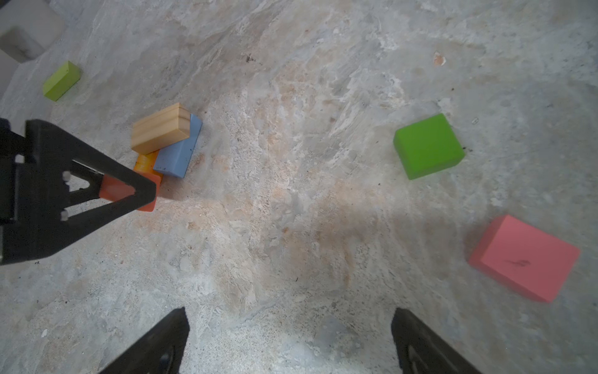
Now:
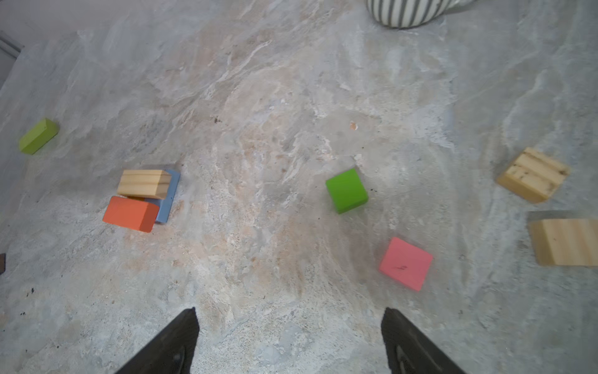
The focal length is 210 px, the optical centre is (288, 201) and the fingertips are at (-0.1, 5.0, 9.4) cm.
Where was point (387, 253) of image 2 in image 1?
[494, 239]
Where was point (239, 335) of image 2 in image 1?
[261, 322]
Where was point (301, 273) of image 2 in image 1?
[350, 255]
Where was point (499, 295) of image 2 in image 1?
out of view
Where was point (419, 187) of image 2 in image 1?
[548, 147]
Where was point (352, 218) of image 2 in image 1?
[431, 186]
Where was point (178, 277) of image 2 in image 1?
[193, 242]
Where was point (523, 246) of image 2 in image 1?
out of view
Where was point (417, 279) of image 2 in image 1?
[548, 283]
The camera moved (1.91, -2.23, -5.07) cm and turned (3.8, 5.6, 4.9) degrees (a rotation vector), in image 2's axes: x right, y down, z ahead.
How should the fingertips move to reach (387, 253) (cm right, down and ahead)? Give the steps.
In image 1: (494, 239)
Lens distortion: small
Without the rotation = (494, 239) rotated by (-3.8, -5.6, -4.9) degrees = (462, 234)
Shift in x = 462 - 387 = 75 px
Pixels from centre = 462 - 288 = 174 px
Depth = (focal length · move right - pixels from centre · move ahead) / shift = (210 · 1.91 - 174 · (-5.07)) / 75 = (401.1 - (-882.18)) / 75 = 1283.28 / 75 = 17.1 cm
Right of the camera ≈ 8.1 cm
Down from the camera ≈ 4.0 cm
Offset = (right, down, depth) - fingertips = (8.1, 4.0, 17.1) - (-0.1, 5.0, 9.4) = (8.2, -1.0, 7.7) cm
If I closed now, would that point be between the fingertips? no
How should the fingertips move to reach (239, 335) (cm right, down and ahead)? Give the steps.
In image 1: (261, 322)
Lens distortion: small, but non-square pixels can throw off triangulation
Depth ≈ 19.7 cm
Right of the camera ≈ -4.5 cm
Down from the camera ≈ 11.7 cm
Offset = (right, down, depth) - fingertips = (-4.5, 11.7, 19.7) - (-0.1, 5.0, 9.4) = (-4.4, 6.7, 10.3) cm
If I closed now, would that point be between the fingertips? no
